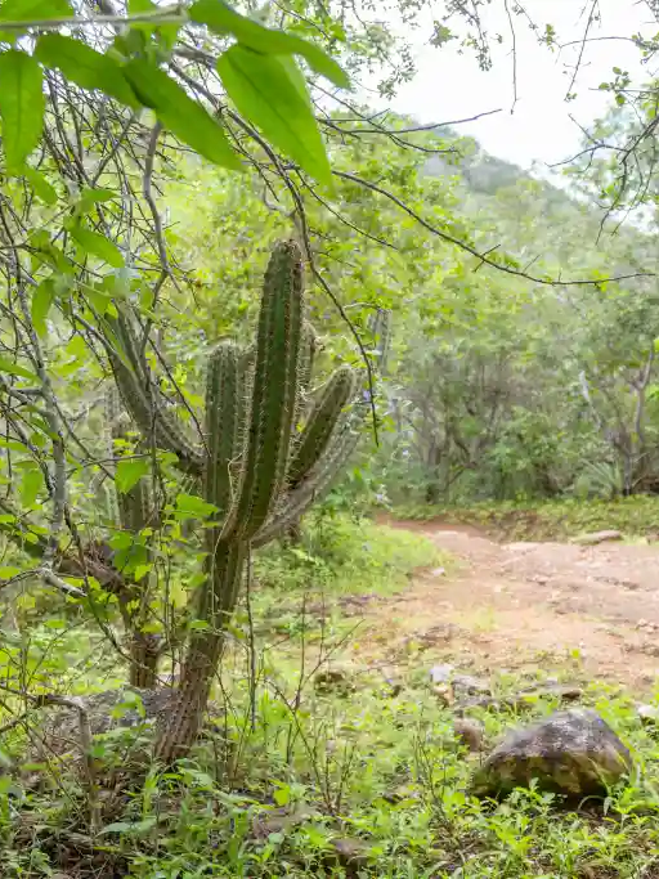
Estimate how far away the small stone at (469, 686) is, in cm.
371.1
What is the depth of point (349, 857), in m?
2.059
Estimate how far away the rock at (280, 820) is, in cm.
215.6
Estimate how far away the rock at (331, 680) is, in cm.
387.7
